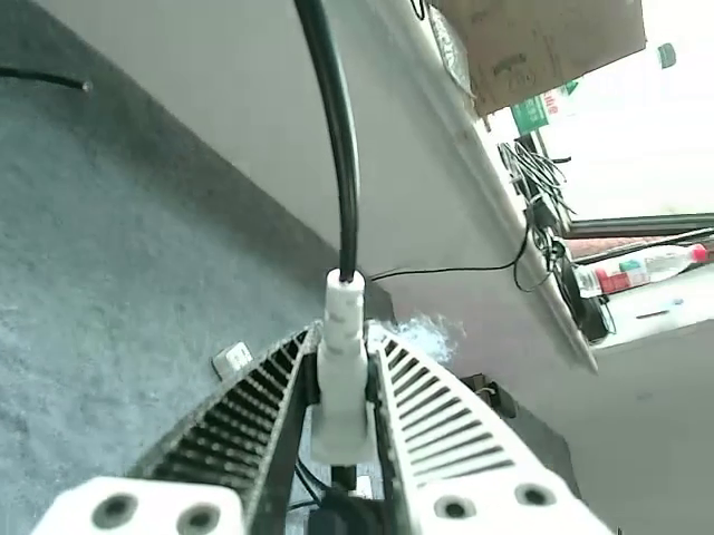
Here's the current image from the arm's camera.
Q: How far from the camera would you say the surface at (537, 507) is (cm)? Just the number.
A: 7.4
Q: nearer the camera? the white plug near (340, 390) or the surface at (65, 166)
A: white plug near (340, 390)
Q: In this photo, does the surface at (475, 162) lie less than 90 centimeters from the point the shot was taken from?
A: yes
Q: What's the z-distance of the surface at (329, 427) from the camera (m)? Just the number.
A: 0.131
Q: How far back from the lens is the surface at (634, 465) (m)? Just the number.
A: 1.192
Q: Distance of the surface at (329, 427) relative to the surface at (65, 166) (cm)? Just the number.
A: 35.8
